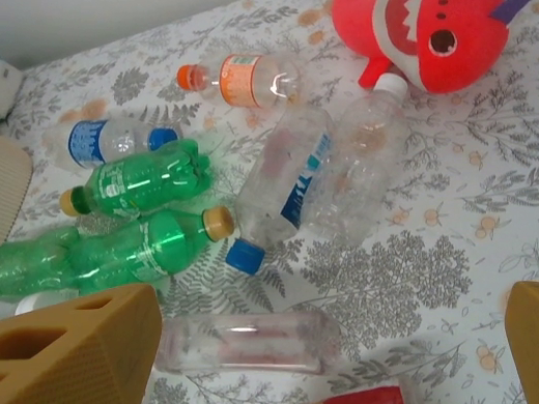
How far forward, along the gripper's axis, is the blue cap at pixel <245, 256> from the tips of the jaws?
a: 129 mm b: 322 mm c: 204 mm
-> c
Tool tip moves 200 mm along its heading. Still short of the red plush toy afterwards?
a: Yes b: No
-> a
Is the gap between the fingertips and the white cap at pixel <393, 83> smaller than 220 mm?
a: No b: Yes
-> a
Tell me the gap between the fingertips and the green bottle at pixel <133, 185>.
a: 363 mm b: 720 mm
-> a
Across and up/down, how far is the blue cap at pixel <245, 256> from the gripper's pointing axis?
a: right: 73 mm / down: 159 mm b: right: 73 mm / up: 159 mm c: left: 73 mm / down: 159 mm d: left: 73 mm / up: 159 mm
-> c
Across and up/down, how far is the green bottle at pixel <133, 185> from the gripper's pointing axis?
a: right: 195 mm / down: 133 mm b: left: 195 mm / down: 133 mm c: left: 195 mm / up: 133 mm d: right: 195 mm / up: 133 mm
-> b
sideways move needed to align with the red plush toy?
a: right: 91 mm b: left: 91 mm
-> a
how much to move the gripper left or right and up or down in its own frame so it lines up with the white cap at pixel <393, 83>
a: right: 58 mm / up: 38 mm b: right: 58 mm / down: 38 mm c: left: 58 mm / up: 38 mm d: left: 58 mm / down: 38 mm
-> b
